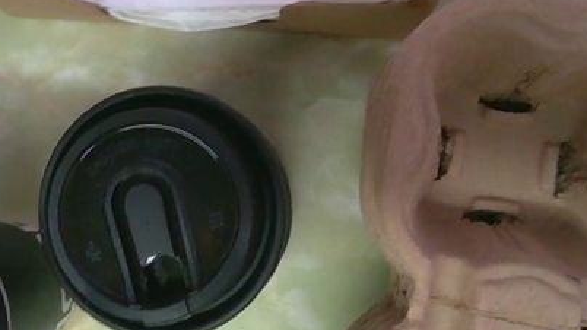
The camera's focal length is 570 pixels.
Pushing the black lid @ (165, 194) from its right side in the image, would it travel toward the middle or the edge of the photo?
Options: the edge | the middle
the edge
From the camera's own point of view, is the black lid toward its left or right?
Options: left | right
left
